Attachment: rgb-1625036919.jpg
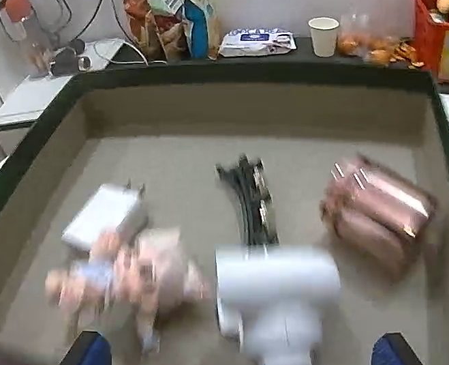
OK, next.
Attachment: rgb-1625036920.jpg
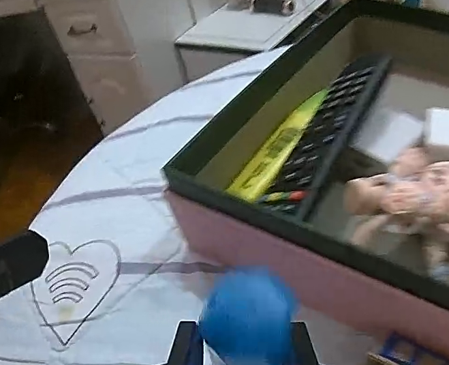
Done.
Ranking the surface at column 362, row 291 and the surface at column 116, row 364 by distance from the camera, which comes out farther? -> surface at column 116, row 364
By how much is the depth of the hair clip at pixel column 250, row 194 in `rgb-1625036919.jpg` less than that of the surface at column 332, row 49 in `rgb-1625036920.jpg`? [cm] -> 4.5
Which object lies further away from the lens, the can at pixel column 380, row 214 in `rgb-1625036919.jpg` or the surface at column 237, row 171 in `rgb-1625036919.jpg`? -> surface at column 237, row 171 in `rgb-1625036919.jpg`
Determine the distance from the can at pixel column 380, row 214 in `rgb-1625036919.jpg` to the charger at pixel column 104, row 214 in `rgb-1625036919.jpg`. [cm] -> 16.3
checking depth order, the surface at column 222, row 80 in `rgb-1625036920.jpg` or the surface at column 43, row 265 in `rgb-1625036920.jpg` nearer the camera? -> surface at column 43, row 265 in `rgb-1625036920.jpg`
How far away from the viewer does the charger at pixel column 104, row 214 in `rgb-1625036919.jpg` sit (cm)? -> 25.5
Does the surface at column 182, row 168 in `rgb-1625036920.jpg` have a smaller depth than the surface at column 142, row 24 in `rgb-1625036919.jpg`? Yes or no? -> Yes
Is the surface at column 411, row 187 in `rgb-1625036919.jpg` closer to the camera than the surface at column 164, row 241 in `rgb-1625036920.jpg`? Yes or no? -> Yes
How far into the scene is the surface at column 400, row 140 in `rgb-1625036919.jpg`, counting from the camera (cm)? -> 29.2
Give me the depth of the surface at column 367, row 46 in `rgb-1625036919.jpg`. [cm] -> 99.8
